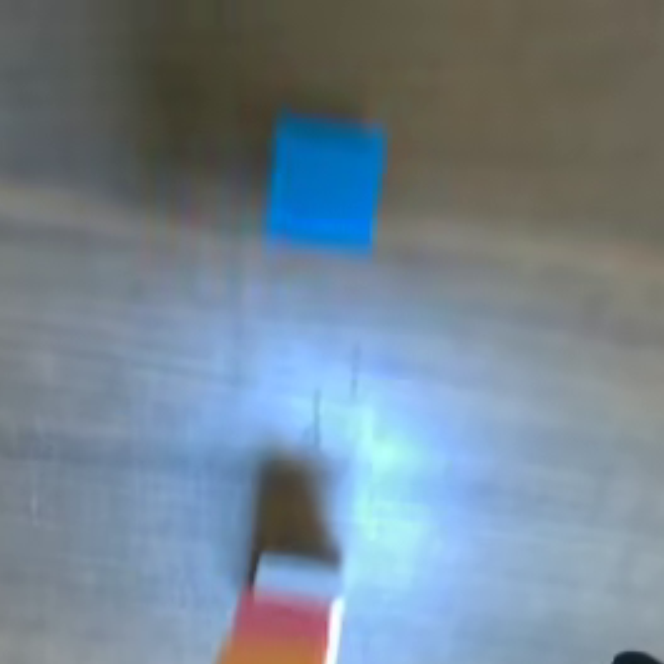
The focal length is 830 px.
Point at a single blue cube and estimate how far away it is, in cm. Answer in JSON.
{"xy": [323, 182], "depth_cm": 19.9}
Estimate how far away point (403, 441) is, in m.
0.241
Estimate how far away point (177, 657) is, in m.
0.267
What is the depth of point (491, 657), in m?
0.260
